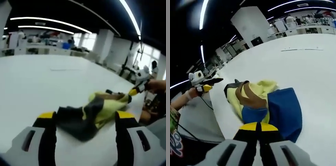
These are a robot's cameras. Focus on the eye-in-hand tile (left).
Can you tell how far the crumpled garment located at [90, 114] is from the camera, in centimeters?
Looks like 18.1 centimeters.

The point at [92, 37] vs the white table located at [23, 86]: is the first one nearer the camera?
no

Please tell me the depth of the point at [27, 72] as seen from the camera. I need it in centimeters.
Close to 36.1 centimeters.

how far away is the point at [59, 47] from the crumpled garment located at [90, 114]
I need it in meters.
3.025 meters

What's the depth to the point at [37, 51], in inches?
146.4 inches.

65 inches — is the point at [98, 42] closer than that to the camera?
no

